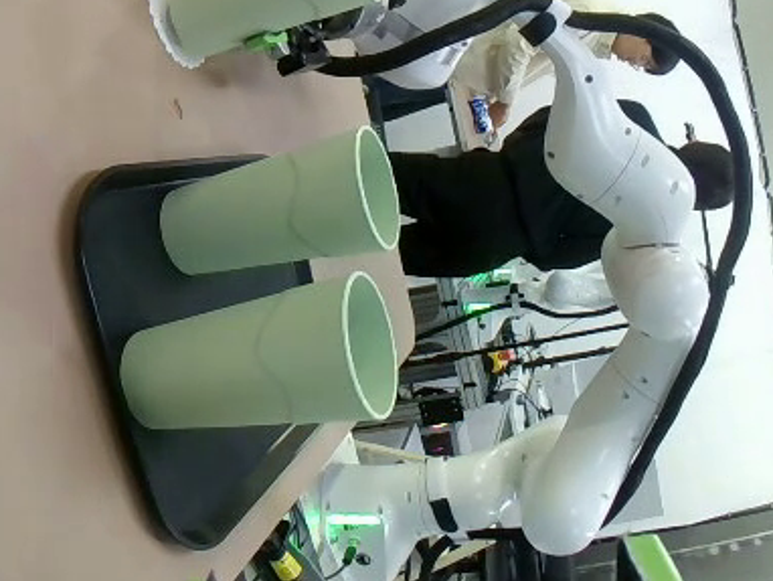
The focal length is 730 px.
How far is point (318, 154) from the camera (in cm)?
46.0
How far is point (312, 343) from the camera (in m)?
0.382
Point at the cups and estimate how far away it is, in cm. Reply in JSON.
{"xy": [270, 201], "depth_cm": 46.0}
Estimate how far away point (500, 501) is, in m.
0.906
